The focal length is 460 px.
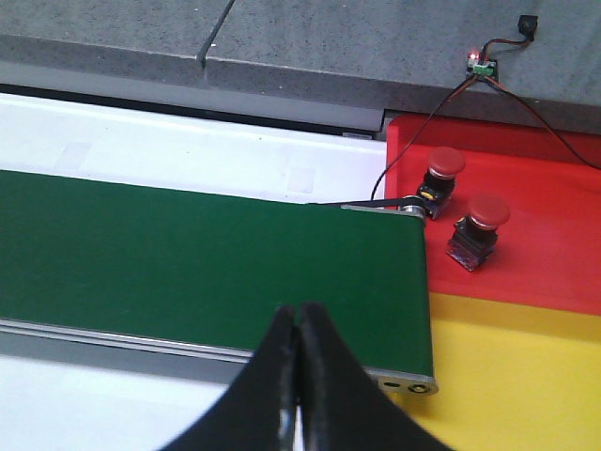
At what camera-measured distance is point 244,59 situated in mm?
537

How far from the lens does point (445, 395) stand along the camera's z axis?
39.1 centimetres

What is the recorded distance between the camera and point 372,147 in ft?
1.935

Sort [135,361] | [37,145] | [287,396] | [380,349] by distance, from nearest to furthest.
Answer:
[287,396]
[380,349]
[135,361]
[37,145]

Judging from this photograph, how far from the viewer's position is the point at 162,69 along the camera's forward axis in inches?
21.90

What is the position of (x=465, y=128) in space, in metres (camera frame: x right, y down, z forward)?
(0.203, -0.104, 0.562)

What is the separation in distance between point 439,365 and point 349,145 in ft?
0.962

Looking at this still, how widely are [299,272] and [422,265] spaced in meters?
0.105

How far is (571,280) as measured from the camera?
1.531 ft

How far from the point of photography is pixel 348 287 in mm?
377

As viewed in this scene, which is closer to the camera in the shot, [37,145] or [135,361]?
[135,361]

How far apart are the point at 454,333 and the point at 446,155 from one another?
17.4 cm

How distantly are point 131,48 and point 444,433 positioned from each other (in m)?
0.510

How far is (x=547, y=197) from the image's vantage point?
540mm

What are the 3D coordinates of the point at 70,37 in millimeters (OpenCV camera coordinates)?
(-267, -209, 551)

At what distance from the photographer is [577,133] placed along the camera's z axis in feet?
1.780

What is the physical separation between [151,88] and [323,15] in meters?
0.243

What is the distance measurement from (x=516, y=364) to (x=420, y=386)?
0.417ft

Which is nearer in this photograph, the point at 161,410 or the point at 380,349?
the point at 380,349

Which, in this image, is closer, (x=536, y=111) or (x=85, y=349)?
(x=85, y=349)

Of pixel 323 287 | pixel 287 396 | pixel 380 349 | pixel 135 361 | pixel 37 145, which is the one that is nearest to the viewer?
pixel 287 396

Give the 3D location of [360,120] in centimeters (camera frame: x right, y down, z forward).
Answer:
(8.0, -11.9, 58.7)

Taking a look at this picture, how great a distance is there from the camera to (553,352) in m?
0.417
